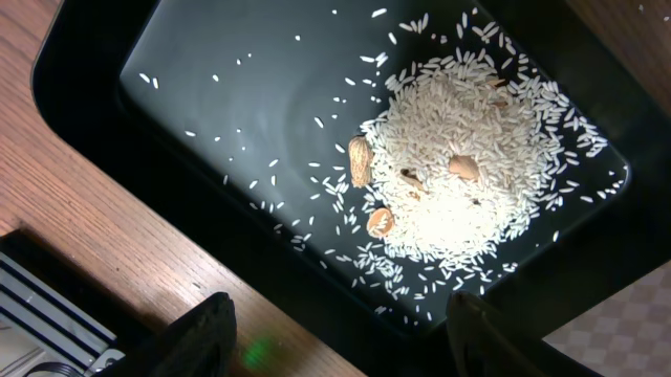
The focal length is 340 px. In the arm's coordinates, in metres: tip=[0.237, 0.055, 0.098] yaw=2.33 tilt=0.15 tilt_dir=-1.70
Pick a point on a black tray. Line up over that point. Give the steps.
Black tray: at (600, 258)
Going straight down, the gripper lands at: (355, 187)
Gap right in the image: about 0.129 m
Gap up in the image: about -0.027 m
Image right, in the arm's axes = (cos(yaw), sin(yaw)) = (cos(2.33), sin(2.33)) = (-0.688, 0.725)
Image up, in the arm's axes = (-sin(yaw), cos(yaw)) = (-0.725, -0.688)
Move = gap right * image right + gap up * image up = 0.129 * (-0.688, 0.725) + (-0.027) * (-0.725, -0.688) = (-0.069, 0.112) m
Goal = tip + move = (0.237, 0.055) + (-0.069, 0.112) = (0.168, 0.167) m
Distance to move = sqrt((-0.069)^2 + 0.112^2) = 0.132 m
Lined up to begin with (within 0.02 m)? 0.132 >= 0.02, so no
